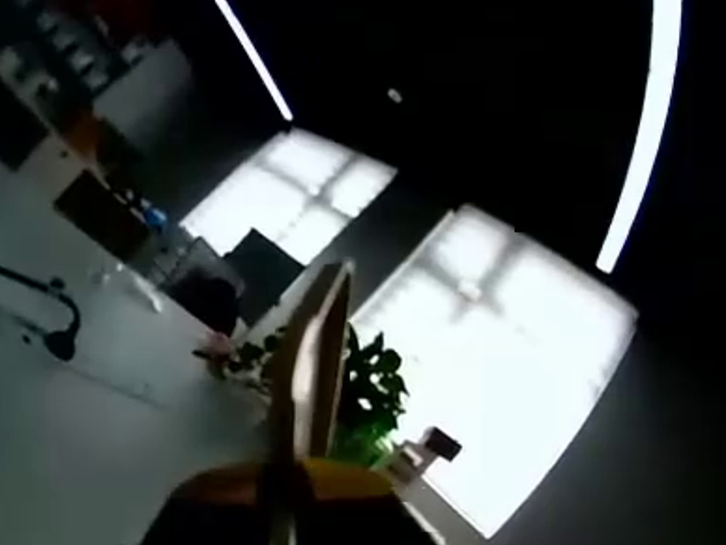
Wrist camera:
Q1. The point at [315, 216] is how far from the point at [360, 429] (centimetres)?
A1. About 270.3 centimetres, straight-line.

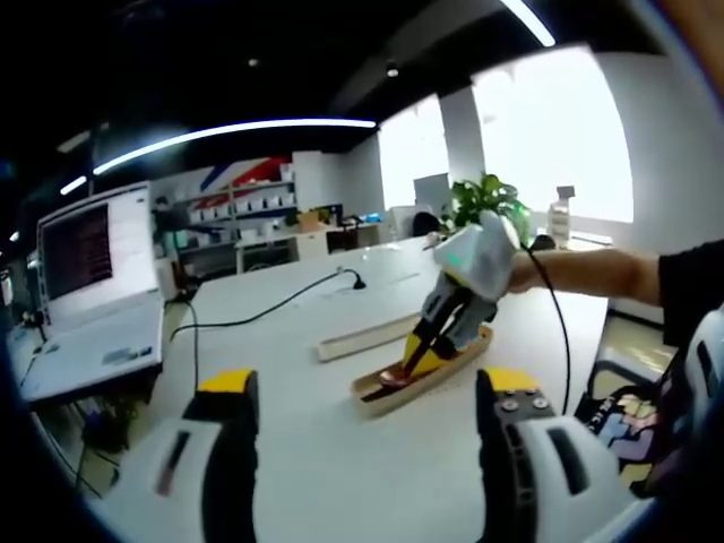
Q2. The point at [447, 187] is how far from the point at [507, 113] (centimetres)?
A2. About 120.6 centimetres, straight-line.

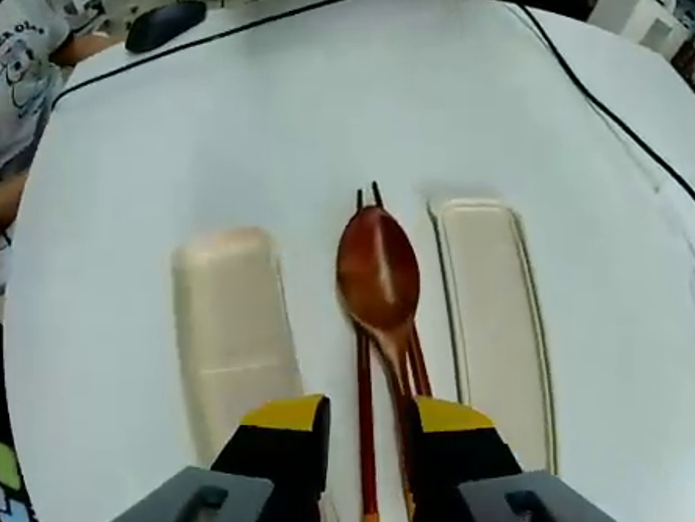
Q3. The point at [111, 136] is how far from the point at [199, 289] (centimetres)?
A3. About 16.6 centimetres, straight-line.

